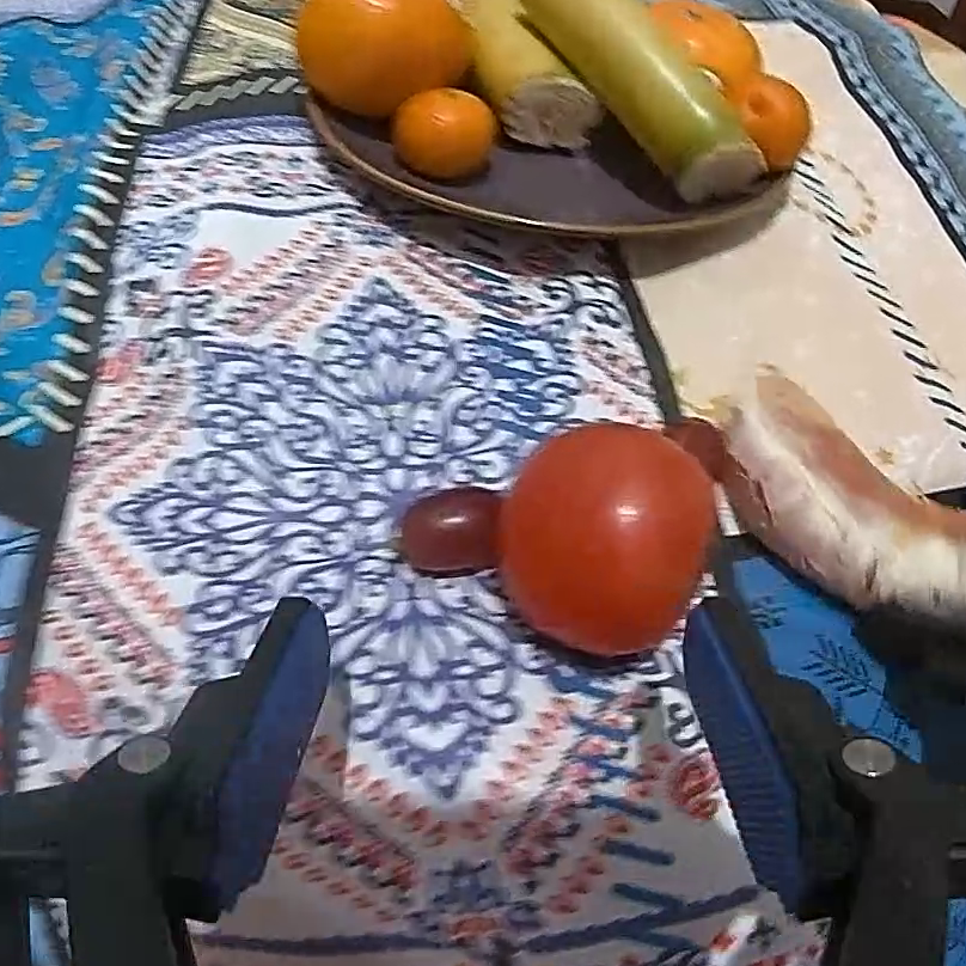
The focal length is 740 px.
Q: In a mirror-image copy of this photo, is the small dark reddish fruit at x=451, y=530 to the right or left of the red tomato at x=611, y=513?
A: Right
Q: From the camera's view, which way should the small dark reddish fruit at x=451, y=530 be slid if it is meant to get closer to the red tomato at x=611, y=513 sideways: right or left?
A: Right
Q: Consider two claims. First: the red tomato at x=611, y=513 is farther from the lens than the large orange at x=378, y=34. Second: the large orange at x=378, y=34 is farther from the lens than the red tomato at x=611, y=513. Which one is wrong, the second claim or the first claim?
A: The first claim
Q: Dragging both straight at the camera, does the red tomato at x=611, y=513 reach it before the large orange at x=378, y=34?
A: Yes
